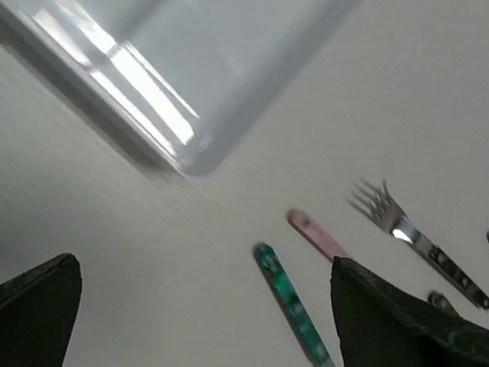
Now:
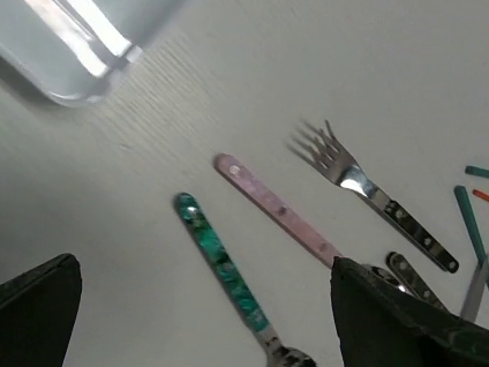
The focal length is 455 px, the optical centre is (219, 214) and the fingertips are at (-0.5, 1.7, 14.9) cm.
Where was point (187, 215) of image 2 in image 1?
[265, 262]
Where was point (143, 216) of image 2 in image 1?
[227, 263]
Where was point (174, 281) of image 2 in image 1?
[251, 319]
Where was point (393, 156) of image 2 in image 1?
[436, 207]
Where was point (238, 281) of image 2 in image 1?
[305, 319]
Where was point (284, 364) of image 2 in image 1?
out of view
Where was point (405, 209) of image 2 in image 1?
[446, 254]
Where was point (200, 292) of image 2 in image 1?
[272, 329]
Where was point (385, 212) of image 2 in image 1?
[429, 257]
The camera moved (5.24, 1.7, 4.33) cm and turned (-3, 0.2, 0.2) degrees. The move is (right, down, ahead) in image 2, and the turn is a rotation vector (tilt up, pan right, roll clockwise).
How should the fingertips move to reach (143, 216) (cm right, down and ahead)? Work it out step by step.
Match in image 1: (227, 263)
Lens distortion: small
Corrected for the turn = (227, 263) rotated by (3, -0.2, -0.2) degrees = (226, 239)
Disparity in x = 226 - 143 = 83 px
Pixels from centre = 226 - 219 = 7 px
Depth = (focal length * move right - pixels from centre * move ahead) / disparity = (455 * 5.24 - 7 * 4.33) / 83 = (2384.2 - 30.31) / 83 = 2353.89 / 83 = 28.4 cm
Right of the camera = (x - centre x) * depth / focal length = (143 - 219) * 28.4 / 455 = -4.7 cm
Down from the camera = (y - centre y) * depth / focal length = (216 - 214) * 28.4 / 455 = 0.1 cm
Offset = (right, down, depth) - fingertips = (-4.7, 0.1, 28.4) - (-0.5, 1.7, 14.9) = (-4.2, -1.6, 13.5) cm
Between the fingers? no
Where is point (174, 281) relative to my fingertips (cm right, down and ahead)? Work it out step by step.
Match in image 1: (251, 319)
Lens distortion: small
Corrected for the turn = (251, 319) rotated by (3, -0.2, -0.2) degrees = (249, 294)
Disparity in x = 249 - 174 = 75 px
Pixels from centre = 249 - 219 = 30 px
Depth = (focal length * move right - pixels from centre * move ahead) / disparity = (455 * 5.24 - 30 * 4.33) / 75 = (2384.2 - 129.9) / 75 = 2254.3 / 75 = 30.1 cm
Right of the camera = (x - centre x) * depth / focal length = (174 - 219) * 30.1 / 455 = -3.0 cm
Down from the camera = (y - centre y) * depth / focal length = (281 - 214) * 30.1 / 455 = 4.4 cm
Offset = (right, down, depth) - fingertips = (-3.0, 4.4, 30.1) - (-0.5, 1.7, 14.9) = (-2.5, 2.7, 15.2) cm
Between the fingers? no
